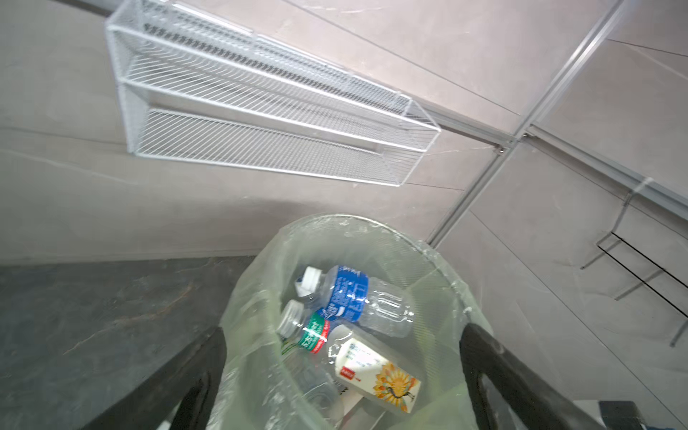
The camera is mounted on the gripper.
Q: As the wrist camera sees it, which direction, left or right, takes the gripper away from contact with the white cap at pixel (306,287)?
A: Right.
Q: If the white cap at pixel (306,287) were moved across to the opposite side of the gripper, which way would it go in the image, right or left?
A: Right.
